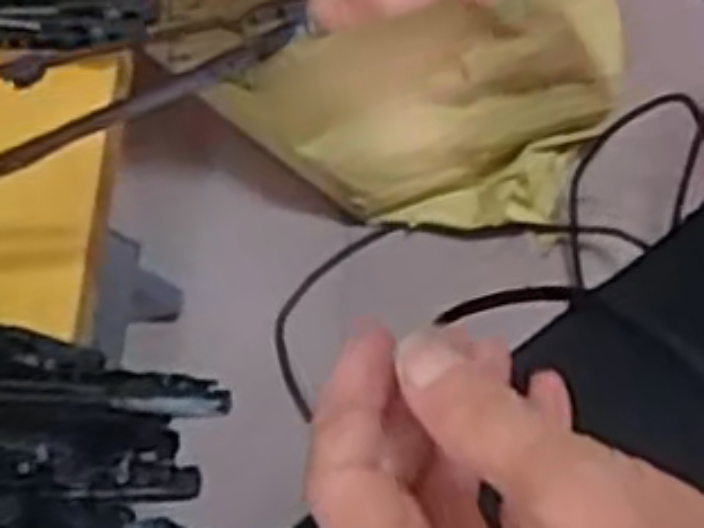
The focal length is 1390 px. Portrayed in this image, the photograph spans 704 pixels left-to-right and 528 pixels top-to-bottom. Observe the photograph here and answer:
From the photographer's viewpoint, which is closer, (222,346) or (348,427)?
(348,427)

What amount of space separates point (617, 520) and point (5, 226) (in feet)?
0.677

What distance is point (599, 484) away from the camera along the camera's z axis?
0.892 feet

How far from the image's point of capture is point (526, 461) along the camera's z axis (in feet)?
0.916

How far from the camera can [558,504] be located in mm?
271

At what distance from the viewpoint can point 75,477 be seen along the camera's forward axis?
1.132 feet

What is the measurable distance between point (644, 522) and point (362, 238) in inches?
26.66

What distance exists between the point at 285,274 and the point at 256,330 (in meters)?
0.043

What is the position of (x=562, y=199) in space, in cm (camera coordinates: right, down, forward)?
(14.1, -4.3, 92.3)

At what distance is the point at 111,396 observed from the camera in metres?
0.352

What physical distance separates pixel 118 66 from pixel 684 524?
9.12 inches

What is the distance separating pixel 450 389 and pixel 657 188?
25.99 inches

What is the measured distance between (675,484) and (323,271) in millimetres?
671

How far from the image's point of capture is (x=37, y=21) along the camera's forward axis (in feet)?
1.369

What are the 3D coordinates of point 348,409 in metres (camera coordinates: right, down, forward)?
(-0.001, 0.033, 0.313)

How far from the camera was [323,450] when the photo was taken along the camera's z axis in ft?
1.003

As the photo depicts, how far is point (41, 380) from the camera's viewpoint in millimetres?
359

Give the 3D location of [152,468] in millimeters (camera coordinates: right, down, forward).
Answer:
(-48, 50, 340)

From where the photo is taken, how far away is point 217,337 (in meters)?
0.932
